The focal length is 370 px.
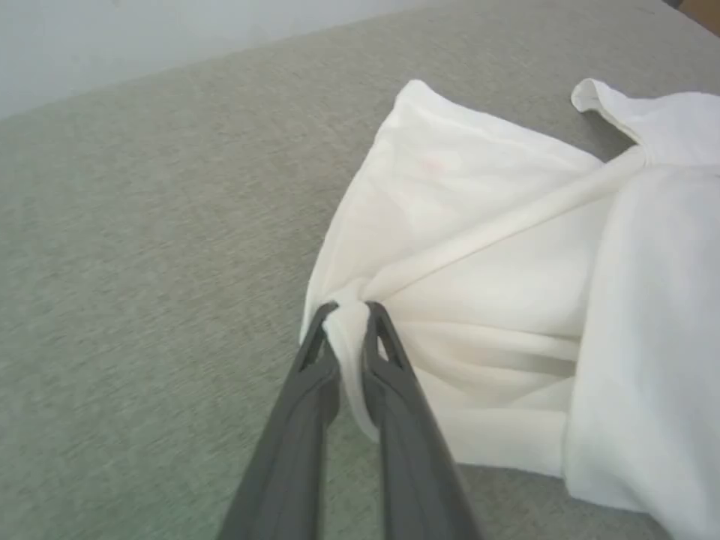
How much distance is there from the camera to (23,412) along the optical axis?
118 millimetres

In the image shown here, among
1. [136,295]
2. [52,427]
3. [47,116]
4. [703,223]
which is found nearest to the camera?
[52,427]

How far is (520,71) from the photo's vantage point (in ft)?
0.866

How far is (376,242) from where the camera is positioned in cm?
16.4

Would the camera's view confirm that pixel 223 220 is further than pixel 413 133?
No

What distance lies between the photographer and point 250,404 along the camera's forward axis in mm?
125

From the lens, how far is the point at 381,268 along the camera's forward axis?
0.155 metres

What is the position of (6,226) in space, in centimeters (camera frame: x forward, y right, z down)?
(15.6, -15.3, -1.9)

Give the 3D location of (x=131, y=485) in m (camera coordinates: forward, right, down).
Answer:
(0.111, -0.068, 0.065)

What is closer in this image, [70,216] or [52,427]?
[52,427]

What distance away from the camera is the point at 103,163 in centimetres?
18.2

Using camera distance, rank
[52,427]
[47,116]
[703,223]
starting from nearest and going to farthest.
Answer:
[52,427] < [703,223] < [47,116]

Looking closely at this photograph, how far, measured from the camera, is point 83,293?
141 mm

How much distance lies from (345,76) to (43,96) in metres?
0.258

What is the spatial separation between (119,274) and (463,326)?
0.453ft

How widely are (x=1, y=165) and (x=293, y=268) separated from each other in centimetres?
16.1

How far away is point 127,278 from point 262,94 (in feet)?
0.453

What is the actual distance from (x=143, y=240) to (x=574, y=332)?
0.182 metres

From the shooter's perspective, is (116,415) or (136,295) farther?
(136,295)

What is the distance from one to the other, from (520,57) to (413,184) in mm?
181

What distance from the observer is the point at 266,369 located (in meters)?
0.132

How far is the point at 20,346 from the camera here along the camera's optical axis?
128 mm

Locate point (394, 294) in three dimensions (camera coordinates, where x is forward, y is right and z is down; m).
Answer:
(0.151, 0.014, 0.010)
